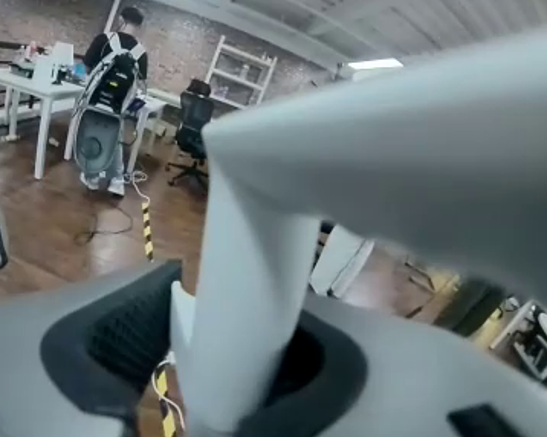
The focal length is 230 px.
Q1. How far is point 48,64 from point 188,135?
1) 776 centimeters
2) 165 centimeters
3) 358 centimeters
4) 76 centimeters
A1. 2

Q2. Does point 268,25 fall at a range of less than 800 centimeters from the camera?
1) Yes
2) No
A2. 1

Q3. how far away is point 139,233 from the camera in this shot
1) 77 centimeters
2) 111 centimeters
3) 54 centimeters
4) 158 centimeters
A3. 4

Q4. Checking: how far is point 268,25 from point 249,86?
1) 126 centimeters
2) 476 centimeters
3) 245 centimeters
A4. 1

Q5. Of the two, point 236,9 and point 188,135, which is closest to the camera?
1) point 188,135
2) point 236,9
A5. 1

Q6. Is point 249,86 farther from the camera than point 101,182, or is it the other way around?
1) point 249,86
2) point 101,182
A6. 1

Q7. I'd like to know the distance between point 139,233 and point 236,9.
1) 1177 centimeters
2) 674 centimeters
3) 2056 centimeters
4) 386 centimeters
A7. 4

Q8. Along the viewing direction, how far away is point 48,64?
1) 158 centimeters
2) 101 centimeters
A8. 2

